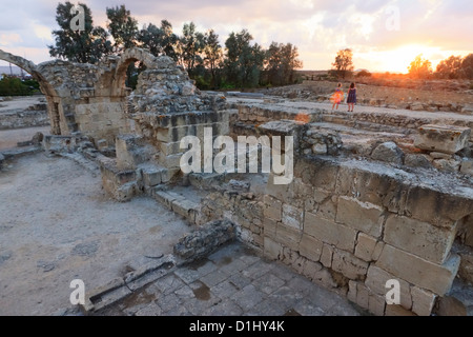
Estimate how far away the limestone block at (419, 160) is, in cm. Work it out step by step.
Edges: (404, 159), (432, 161)
Actual size: about 29.2 cm
Size in the image = sqrt((432 - 404)^2 + (161 - 159)^2) = 28 px
Focal length: about 290 px
Depth = focal length * actual size / size in the image = 290 * 29.2 / 28 = 302.4 cm
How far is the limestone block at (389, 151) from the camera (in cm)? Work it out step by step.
Edges: (371, 151), (403, 158)
Actual size: about 35.2 cm
Size in the image = sqrt((403 - 371)^2 + (158 - 151)^2) = 33 px
Depth = focal length * actual size / size in the image = 290 * 35.2 / 33 = 309.3 cm
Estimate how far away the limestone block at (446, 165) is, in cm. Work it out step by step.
Edges: (432, 162), (460, 167)
Actual size: about 30.3 cm
Size in the image = sqrt((460 - 432)^2 + (167 - 162)^2) = 28 px
Depth = focal length * actual size / size in the image = 290 * 30.3 / 28 = 313.8 cm
